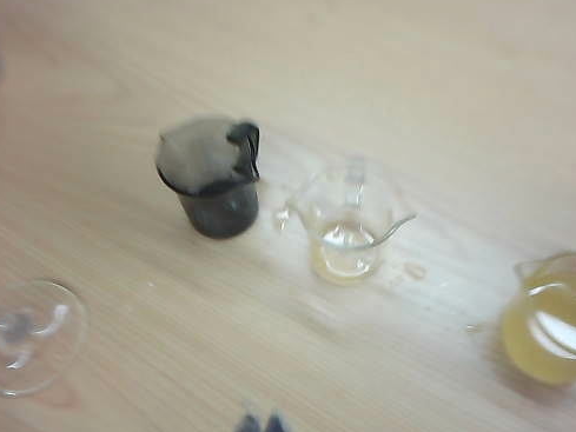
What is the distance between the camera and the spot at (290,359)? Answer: 32.4 cm.
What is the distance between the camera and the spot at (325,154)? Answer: 39.6 cm.
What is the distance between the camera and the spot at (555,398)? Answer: 30.4 cm.
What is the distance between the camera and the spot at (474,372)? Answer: 31.4 cm.
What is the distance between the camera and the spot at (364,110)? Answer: 41.5 cm.
